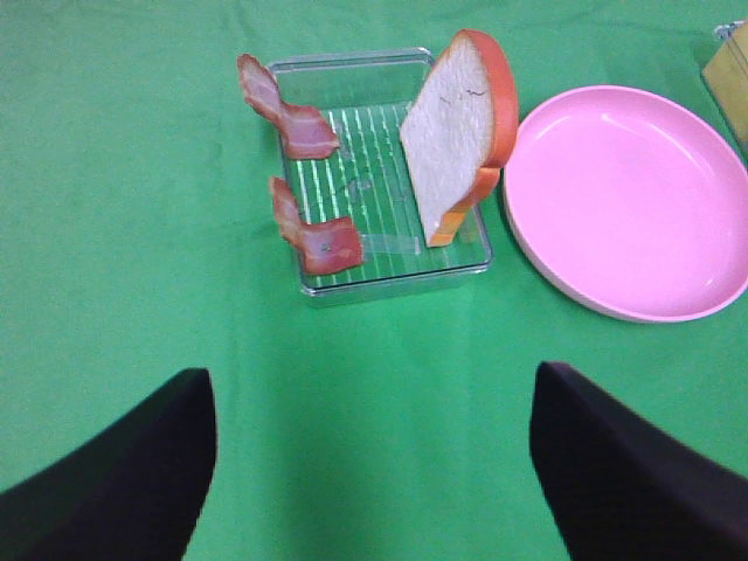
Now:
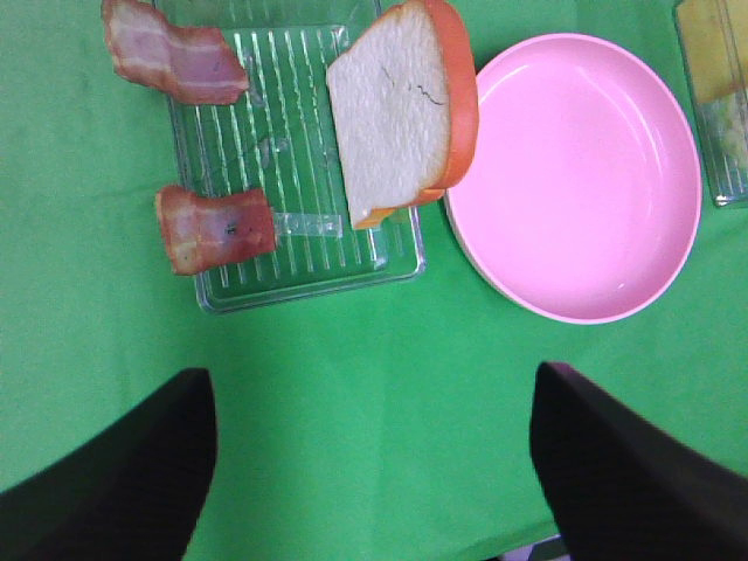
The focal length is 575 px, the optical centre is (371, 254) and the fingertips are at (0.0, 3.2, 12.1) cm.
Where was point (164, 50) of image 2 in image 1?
[277, 102]
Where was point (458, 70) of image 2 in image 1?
[495, 65]
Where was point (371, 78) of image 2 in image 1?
[433, 112]
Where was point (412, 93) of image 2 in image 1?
[463, 99]
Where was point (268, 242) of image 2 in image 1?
[356, 256]
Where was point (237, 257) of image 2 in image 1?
[332, 269]
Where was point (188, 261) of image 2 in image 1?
[292, 235]
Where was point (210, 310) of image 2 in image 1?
[309, 294]
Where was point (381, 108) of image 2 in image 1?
[442, 128]
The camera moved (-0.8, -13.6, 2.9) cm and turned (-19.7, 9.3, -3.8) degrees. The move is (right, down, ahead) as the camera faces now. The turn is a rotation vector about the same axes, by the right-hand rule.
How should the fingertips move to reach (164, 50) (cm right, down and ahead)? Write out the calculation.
In image 1: (277, 102)
Lens distortion: small
Corrected for the turn = (277, 102) rotated by (19.7, -9.3, 3.8) degrees = (171, -167)
Shift in y = -167 - 50 = -217 px
Pixels from centre = -167 - 254 = -421 px
Depth = (focal length · move down - pixels from centre · move ahead) / shift = (575 · (-13.6) - (-421) · 2.9) / (-217) = (-7820 - (-1220.9)) / (-217) = -6599.1 / (-217) = 30.4 cm
Right of the camera = (x - centre x) · depth / focal length = (164 - 371) · 30.4 / 575 = -10.9 cm
Down from the camera = (y - centre y) · depth / focal length = (50 - 254) · 30.4 / 575 = -10.8 cm
From the fingertips = (right, down, depth) - fingertips = (-10.9, -10.8, 30.4) - (0.0, 3.2, 12.1) = (-10.9, -14.0, 18.3) cm
Between the fingers? no
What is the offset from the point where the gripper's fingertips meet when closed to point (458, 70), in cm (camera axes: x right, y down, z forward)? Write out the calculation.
In image 1: (495, 65)
Lens distortion: small
Corrected for the turn = (495, 65) rotated by (19.7, -9.3, 3.8) degrees = (435, -177)
Shift in y = -177 - 70 = -247 px
Pixels from centre = -177 - 254 = -431 px
Depth = (focal length · move down - pixels from centre · move ahead) / shift = (575 · (-13.6) - (-431) · 2.9) / (-247) = (-7820 - (-1249.9)) / (-247) = -6570.1 / (-247) = 26.6 cm
Right of the camera = (x - centre x) · depth / focal length = (458 - 371) · 26.6 / 575 = 4.0 cm
Down from the camera = (y - centre y) · depth / focal length = (70 - 254) · 26.6 / 575 = -8.5 cm
From the fingertips = (right, down, depth) - fingertips = (4.0, -8.5, 26.6) - (0.0, 3.2, 12.1) = (4.0, -11.7, 14.5) cm
Between the fingers? no
